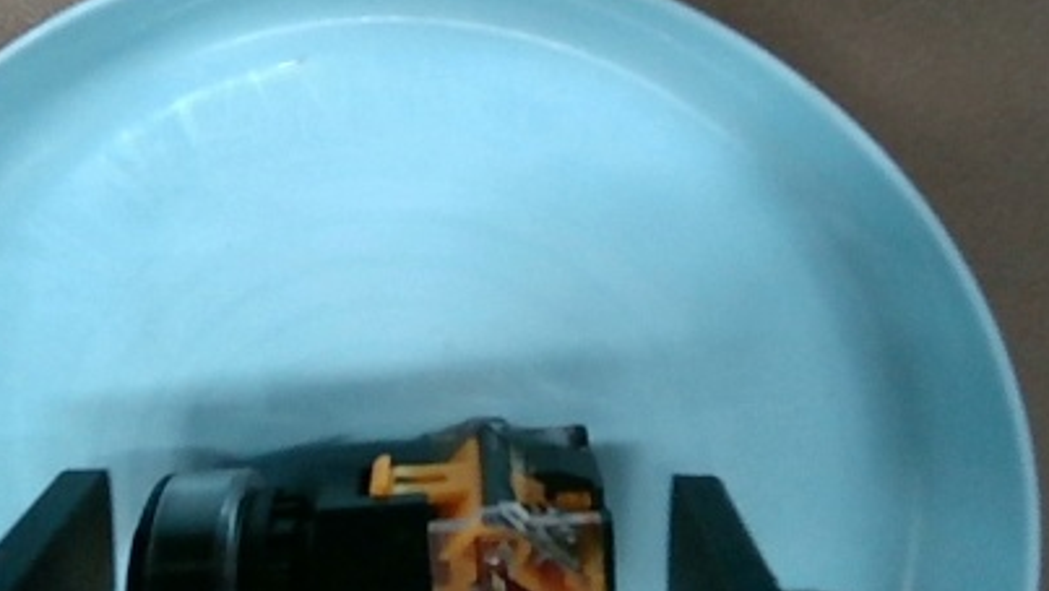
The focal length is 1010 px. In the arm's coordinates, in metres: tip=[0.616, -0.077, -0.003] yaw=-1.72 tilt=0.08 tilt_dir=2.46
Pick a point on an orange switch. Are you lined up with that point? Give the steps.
Orange switch: at (472, 587)
Spot straight below the gripper: (390, 535)
Error right in the image: about 0.014 m
Error up in the image: about 0.007 m (measured in the arm's xy plane; from this camera angle, the point appears below the landing spot)
Image right, in the arm's axes = (cos(yaw), sin(yaw)) = (cos(-1.72), sin(-1.72)) = (-0.149, -0.989)
Image up, in the arm's axes = (-sin(yaw), cos(yaw)) = (0.989, -0.149)
Move = error right * image right + error up * image up = 0.014 * (-0.149, -0.989) + 0.007 * (0.989, -0.149) = (0.005, -0.015) m
New position = tip + move = (0.616, -0.077) + (0.005, -0.015) = (0.621, -0.092) m
Length of the move = sqrt(0.005^2 + (-0.015)^2) = 0.016 m
Lined up (within 0.02 m)? 0.016 < 0.02, so yes
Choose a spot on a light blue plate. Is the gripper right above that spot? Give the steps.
Light blue plate: at (396, 173)
Spot straight below the gripper: (390, 535)
Error right in the image: about 0.004 m
Error up in the image: about 0.061 m
Image right, in the arm's axes = (cos(yaw), sin(yaw)) = (cos(-1.72), sin(-1.72)) = (-0.149, -0.989)
Image up, in the arm's axes = (-sin(yaw), cos(yaw)) = (0.989, -0.149)
Move = error right * image right + error up * image up = 0.004 * (-0.149, -0.989) + 0.061 * (0.989, -0.149) = (0.060, -0.013) m
New position = tip + move = (0.616, -0.077) + (0.060, -0.013) = (0.676, -0.090) m
Length of the move = sqrt(0.060^2 + (-0.013)^2) = 0.061 m
Lined up (within 0.02 m)? 0.061 >= 0.02, so no
